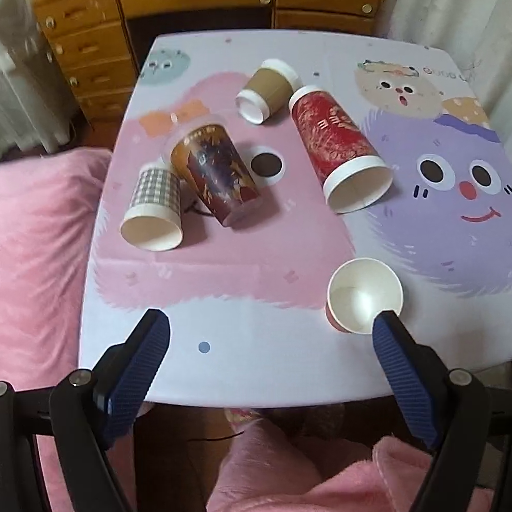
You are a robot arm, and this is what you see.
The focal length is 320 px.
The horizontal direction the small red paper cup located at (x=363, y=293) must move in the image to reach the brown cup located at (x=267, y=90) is left.
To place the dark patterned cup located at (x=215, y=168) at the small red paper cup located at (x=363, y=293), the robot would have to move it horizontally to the right in the image.
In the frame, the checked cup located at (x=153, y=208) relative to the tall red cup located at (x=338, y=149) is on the left.
